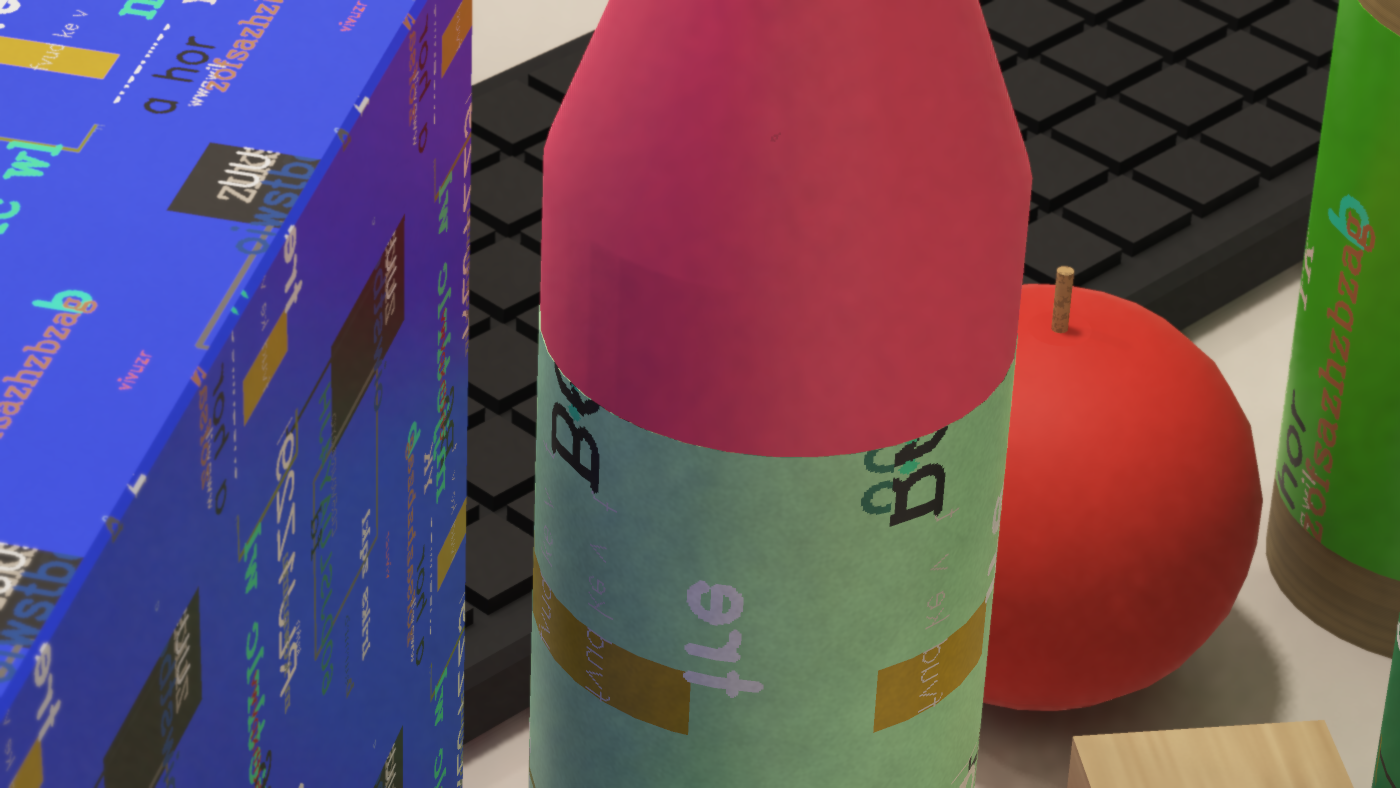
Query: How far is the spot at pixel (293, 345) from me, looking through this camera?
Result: Around 44 centimeters.
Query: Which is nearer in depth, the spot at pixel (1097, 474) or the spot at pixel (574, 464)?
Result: The spot at pixel (574, 464).
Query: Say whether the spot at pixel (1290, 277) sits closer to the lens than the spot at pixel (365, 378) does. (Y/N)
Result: N.
